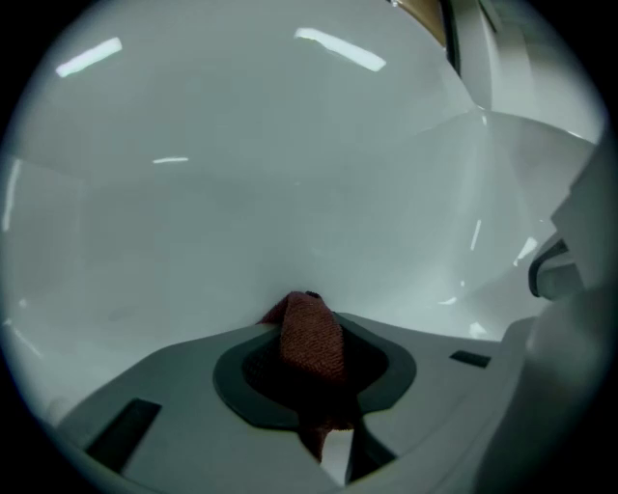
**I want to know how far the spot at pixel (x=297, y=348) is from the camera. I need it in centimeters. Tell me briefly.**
The camera is 6.6 cm from the spot at pixel (x=297, y=348).

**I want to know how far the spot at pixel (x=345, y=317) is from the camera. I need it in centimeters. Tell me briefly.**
The camera is 8.7 cm from the spot at pixel (x=345, y=317).

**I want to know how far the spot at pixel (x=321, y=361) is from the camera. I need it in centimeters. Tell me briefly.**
The camera is 6.2 cm from the spot at pixel (x=321, y=361).

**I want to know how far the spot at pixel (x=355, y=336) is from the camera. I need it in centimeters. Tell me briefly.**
The camera is 6.7 cm from the spot at pixel (x=355, y=336).

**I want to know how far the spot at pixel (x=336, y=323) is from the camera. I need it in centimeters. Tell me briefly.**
The camera is 8.1 cm from the spot at pixel (x=336, y=323).

